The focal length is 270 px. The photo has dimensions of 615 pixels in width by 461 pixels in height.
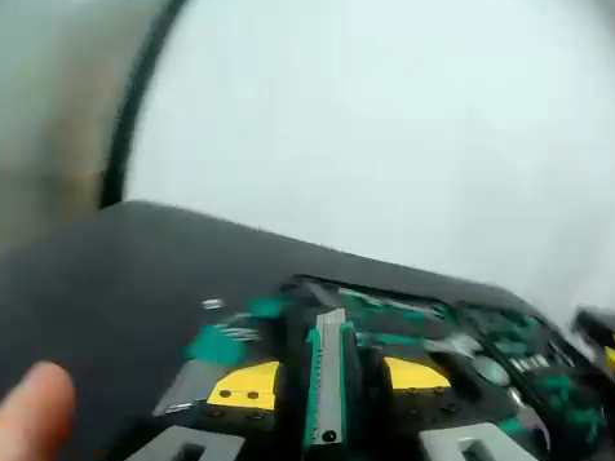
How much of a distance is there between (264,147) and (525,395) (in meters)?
0.664

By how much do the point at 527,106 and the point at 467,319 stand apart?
682mm

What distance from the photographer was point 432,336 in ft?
0.986

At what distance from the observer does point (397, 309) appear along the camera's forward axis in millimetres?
357

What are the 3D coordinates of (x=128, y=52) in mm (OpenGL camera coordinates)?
(-435, 429, -444)

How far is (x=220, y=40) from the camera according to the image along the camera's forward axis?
53.1 cm

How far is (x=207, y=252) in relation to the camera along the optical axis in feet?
1.400

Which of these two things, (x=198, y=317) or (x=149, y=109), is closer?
(x=198, y=317)

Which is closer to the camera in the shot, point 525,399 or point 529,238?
point 525,399

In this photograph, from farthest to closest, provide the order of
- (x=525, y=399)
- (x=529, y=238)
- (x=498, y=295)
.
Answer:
(x=529, y=238) → (x=498, y=295) → (x=525, y=399)

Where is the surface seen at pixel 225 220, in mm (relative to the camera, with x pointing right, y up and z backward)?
(-198, 26, -643)

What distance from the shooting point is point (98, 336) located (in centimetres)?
17.5

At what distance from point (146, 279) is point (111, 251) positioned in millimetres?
93

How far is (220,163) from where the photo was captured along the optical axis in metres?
0.623

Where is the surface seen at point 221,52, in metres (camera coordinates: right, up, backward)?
(-0.215, 0.433, -0.541)

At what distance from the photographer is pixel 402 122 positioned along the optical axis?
0.594 m

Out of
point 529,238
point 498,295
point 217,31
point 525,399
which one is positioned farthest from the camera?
point 529,238

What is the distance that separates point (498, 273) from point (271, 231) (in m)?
0.717

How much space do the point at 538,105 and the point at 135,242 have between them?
1.074 m

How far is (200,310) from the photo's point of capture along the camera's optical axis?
270mm

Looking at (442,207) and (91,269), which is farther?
(442,207)

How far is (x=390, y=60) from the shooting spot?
21.53 inches

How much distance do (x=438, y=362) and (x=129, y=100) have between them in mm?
812
